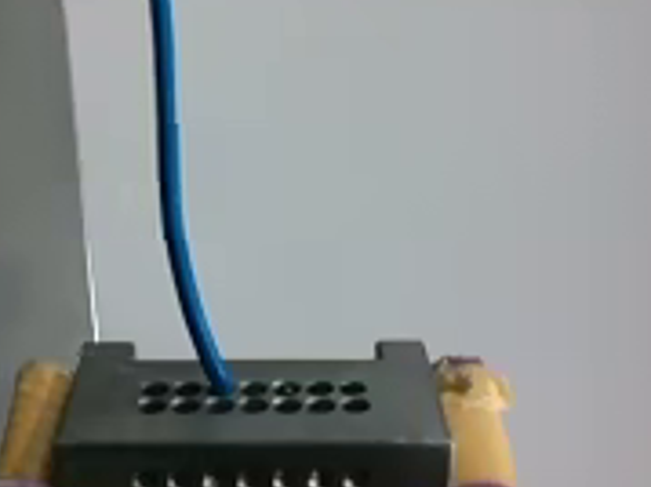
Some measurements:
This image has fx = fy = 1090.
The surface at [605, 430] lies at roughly 436 mm from the camera.
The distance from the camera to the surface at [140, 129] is 356 mm.
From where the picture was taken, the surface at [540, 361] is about 424 mm away.
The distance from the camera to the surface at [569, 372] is 429 mm.
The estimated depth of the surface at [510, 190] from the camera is 417 mm.
